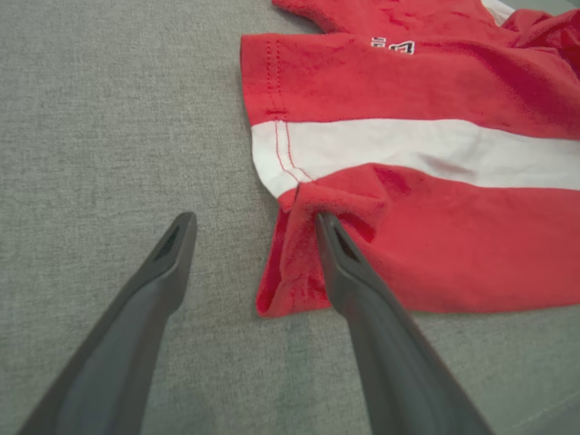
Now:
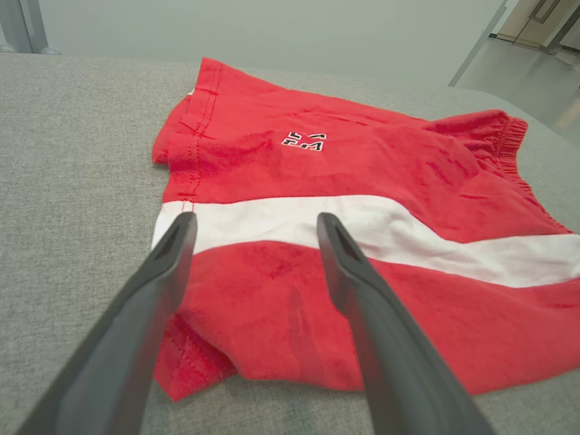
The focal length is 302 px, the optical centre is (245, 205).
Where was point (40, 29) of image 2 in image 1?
out of view
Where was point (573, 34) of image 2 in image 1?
out of view
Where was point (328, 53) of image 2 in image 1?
out of view
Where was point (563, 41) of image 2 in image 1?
out of view
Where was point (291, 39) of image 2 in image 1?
out of view
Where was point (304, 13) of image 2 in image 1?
out of view
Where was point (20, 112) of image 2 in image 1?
out of view
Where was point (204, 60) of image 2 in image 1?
out of view
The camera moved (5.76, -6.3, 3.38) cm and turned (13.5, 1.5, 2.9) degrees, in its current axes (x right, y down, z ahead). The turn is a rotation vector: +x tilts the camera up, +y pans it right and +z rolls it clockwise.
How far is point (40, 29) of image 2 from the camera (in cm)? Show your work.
In image 1: out of view, so can't triangulate
Estimated depth ≈ 50.1 cm
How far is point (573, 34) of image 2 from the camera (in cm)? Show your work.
In image 1: out of view, so can't triangulate
Estimated depth ≈ 276.8 cm
